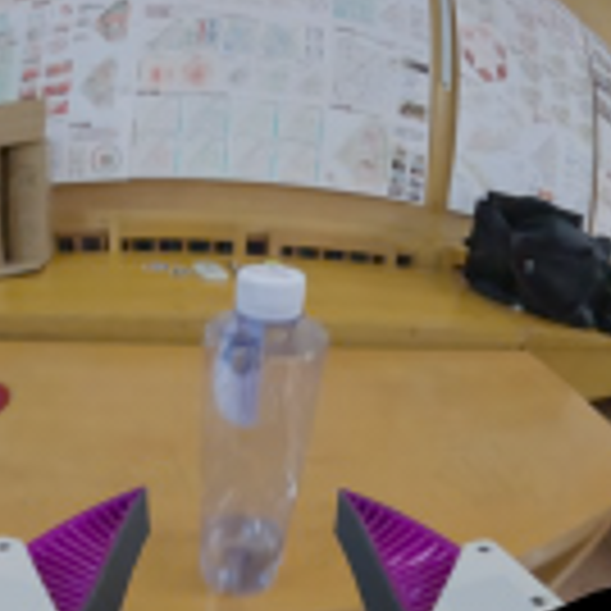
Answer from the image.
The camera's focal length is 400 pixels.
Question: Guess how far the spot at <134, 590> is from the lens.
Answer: approx. 21.5 centimeters

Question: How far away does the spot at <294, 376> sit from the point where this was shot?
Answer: approx. 18.1 centimeters

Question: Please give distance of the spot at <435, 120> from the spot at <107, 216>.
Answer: approx. 98.3 centimeters

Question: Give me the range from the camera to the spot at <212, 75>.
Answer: approx. 89.0 centimeters

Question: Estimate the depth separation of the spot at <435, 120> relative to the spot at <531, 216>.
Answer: approx. 17.0 centimeters

